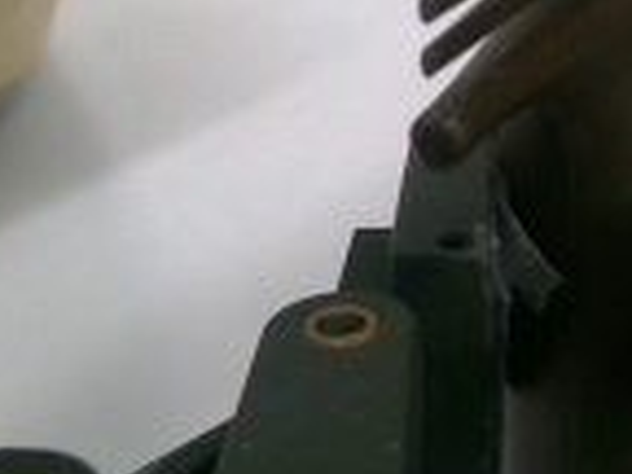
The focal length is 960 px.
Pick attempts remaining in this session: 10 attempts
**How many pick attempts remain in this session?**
10 attempts

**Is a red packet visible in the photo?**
No, there is no red packet in view.

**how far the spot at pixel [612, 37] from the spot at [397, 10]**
about 18.5 cm

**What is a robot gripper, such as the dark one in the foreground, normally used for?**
Grasping and holding objects

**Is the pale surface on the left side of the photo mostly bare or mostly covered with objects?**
Mostly bare

